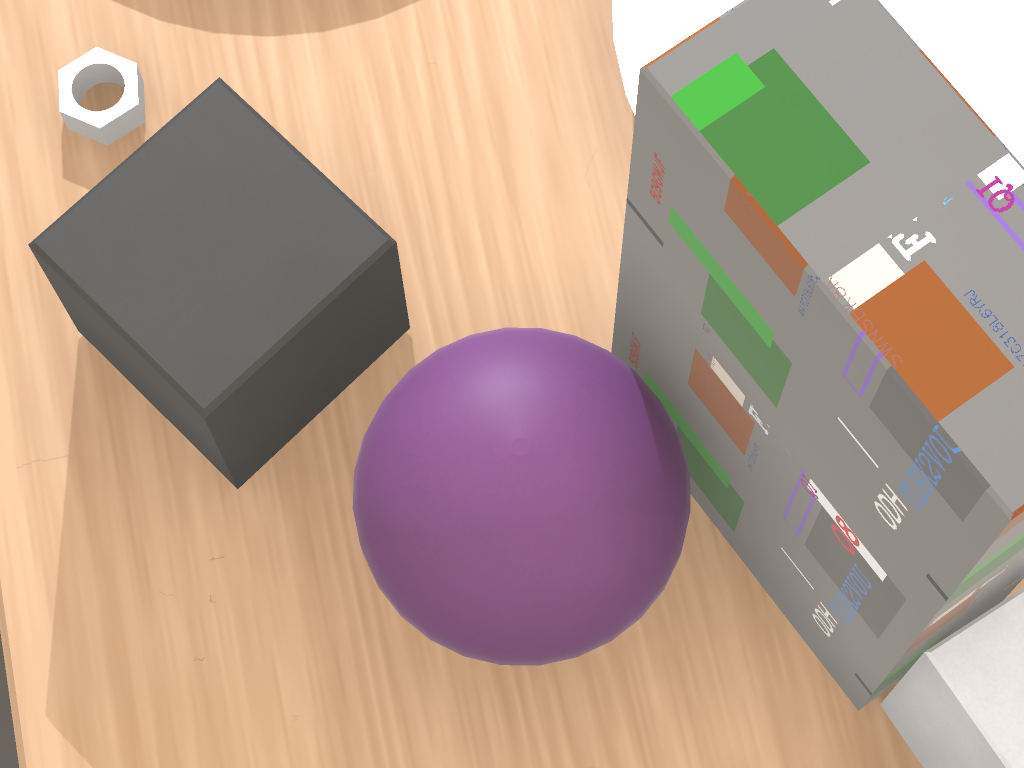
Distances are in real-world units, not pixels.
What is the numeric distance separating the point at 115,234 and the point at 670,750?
0.167 meters

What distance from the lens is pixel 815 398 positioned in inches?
14.83

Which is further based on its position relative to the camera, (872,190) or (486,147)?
(486,147)

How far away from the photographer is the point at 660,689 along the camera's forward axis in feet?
1.596

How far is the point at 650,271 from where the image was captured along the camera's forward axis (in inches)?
16.51

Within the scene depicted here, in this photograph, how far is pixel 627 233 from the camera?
0.418 metres

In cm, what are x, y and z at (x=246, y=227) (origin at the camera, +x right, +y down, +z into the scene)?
(-5.7, -3.4, 46.3)

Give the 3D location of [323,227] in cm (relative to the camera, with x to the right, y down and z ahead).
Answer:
(-4.1, -3.4, 46.3)

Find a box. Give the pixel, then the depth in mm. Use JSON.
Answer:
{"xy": [834, 322], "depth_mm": 345}

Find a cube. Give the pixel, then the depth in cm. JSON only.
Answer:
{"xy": [227, 280], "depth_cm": 45.9}

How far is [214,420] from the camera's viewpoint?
45.6 cm

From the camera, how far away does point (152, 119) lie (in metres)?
0.533

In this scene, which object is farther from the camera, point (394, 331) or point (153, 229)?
point (394, 331)

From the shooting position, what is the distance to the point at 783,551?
45.8cm

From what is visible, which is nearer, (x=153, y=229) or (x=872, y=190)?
(x=872, y=190)

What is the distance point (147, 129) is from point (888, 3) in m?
0.187

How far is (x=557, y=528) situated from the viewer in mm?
428

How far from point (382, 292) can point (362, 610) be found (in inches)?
2.90

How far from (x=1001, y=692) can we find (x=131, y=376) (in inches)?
8.20
